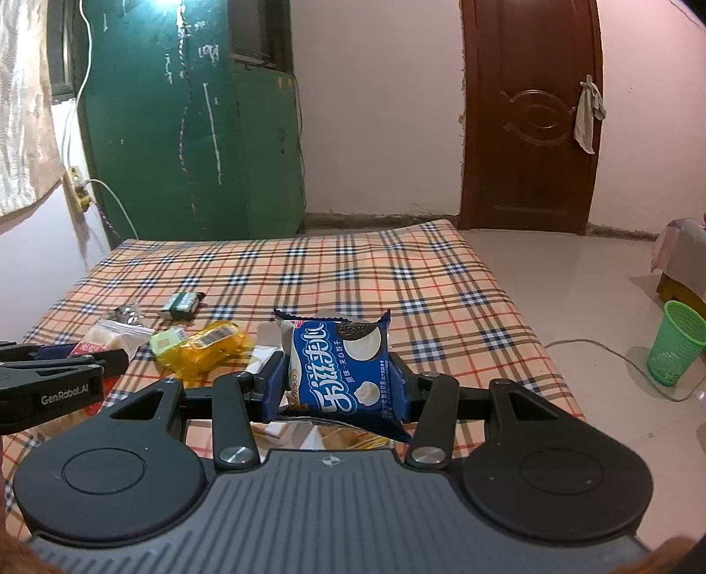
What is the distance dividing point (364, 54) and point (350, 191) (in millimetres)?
734

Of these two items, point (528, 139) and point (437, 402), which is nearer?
point (437, 402)

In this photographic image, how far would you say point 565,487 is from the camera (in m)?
0.04

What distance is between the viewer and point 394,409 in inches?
4.29

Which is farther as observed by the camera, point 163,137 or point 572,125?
point 572,125

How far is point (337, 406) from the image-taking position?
112 millimetres

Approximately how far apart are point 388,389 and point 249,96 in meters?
0.98

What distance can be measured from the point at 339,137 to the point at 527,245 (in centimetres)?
116.5

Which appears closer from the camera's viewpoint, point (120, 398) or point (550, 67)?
point (120, 398)

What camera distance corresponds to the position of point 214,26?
2.083 ft

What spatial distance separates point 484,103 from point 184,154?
1424mm

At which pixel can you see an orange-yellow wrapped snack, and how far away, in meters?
(207, 348), 0.361 meters

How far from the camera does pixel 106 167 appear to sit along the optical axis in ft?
2.86

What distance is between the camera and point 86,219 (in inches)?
35.54

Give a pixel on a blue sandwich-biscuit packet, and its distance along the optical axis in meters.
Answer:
(342, 368), 0.122 meters

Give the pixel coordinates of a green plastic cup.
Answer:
(675, 342)

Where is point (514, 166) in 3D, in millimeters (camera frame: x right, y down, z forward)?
(991, -617, 1520)

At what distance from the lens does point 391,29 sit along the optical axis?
4.019 feet

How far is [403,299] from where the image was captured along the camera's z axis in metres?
0.50

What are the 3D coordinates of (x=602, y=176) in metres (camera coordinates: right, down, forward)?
(1.690, -0.643, 1.454)
